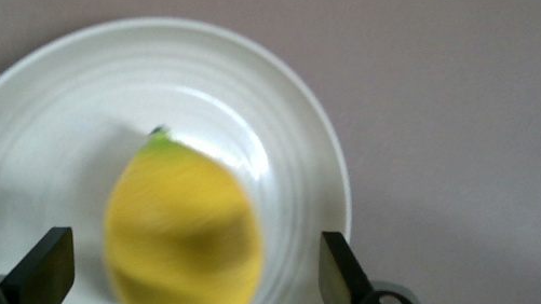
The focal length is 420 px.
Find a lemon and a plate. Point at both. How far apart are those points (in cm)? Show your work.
Lemon: pixel (185, 244), depth: about 17.6 cm
Plate: pixel (16, 142), depth: about 18.6 cm
Offset in the image plane: about 8.7 cm
Depth offset = 18.6 - 17.6 = 1.0 cm
Total distance = sqrt(offset in the image plane^2 + depth offset^2) = sqrt(8.7^2 + 1.0^2) = 8.8 cm
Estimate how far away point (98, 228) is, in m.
0.202
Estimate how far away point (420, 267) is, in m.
0.278
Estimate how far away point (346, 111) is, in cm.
25.2
